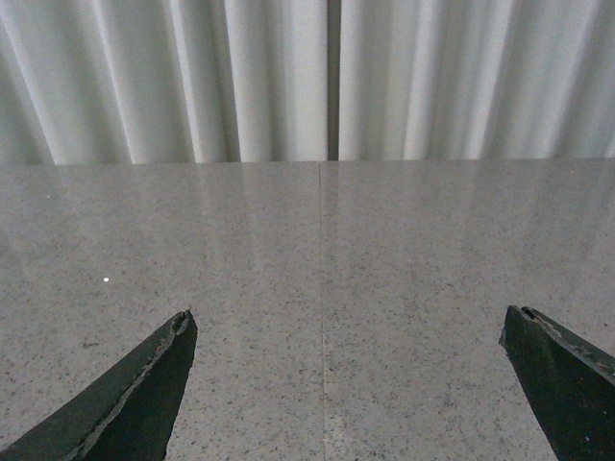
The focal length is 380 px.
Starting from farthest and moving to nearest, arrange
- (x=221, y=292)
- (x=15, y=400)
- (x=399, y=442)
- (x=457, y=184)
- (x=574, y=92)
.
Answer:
(x=574, y=92) > (x=457, y=184) > (x=221, y=292) > (x=15, y=400) > (x=399, y=442)

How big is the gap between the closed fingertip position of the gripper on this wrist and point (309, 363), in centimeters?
20.2

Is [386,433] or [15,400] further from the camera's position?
[15,400]

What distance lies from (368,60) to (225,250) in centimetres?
39.6

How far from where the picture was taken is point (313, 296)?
0.354 m

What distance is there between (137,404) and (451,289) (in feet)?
1.097

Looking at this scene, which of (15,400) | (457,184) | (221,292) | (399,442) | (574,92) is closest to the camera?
(399,442)

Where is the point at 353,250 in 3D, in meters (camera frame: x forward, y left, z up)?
(0.421, -0.050, -0.017)

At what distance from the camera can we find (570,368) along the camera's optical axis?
7.8 cm

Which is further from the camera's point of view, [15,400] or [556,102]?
[556,102]

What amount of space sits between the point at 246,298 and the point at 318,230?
14.0cm

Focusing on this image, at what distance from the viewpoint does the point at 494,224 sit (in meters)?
0.468

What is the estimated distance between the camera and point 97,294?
1.180 ft

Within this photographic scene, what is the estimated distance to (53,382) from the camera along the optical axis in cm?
27.4

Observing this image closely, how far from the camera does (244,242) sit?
0.438m

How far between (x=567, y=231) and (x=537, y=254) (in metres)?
0.078

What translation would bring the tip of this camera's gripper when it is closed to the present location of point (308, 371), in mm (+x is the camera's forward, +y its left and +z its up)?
(181, 7, -78)

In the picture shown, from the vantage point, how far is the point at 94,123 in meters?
0.666

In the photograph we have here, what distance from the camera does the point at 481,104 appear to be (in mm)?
638

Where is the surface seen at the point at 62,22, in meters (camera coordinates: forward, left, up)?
(0.580, 0.375, 0.325)

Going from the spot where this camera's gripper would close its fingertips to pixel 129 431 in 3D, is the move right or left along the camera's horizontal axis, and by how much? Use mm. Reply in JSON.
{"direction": "left", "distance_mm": 41}

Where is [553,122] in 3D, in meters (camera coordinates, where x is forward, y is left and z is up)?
(0.652, -0.421, 0.194)

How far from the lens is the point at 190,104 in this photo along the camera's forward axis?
2.067ft

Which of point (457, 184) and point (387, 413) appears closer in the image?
point (387, 413)

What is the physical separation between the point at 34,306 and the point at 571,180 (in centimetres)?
72.0

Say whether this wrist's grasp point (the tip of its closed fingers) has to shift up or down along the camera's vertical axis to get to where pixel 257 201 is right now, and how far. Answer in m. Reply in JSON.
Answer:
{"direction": "up", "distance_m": 0.069}

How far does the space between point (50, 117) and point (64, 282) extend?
15.65 inches
